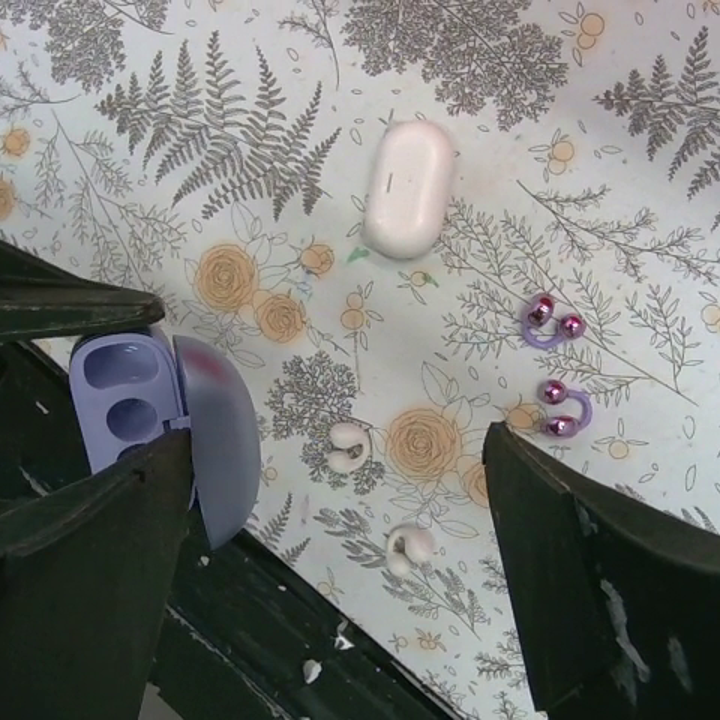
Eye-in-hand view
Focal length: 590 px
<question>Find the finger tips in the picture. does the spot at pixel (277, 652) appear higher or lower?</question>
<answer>In the picture, the spot at pixel (277, 652) appears lower than the finger tips.</answer>
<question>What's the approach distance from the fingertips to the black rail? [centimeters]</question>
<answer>Around 2.5 cm to go.</answer>
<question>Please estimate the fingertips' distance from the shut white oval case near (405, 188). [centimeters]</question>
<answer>Something like 17.7 cm.</answer>
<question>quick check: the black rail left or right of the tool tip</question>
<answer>Left, I think.</answer>
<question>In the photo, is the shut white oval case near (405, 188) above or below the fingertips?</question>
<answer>In the photo, the shut white oval case near (405, 188) is above the fingertips.</answer>
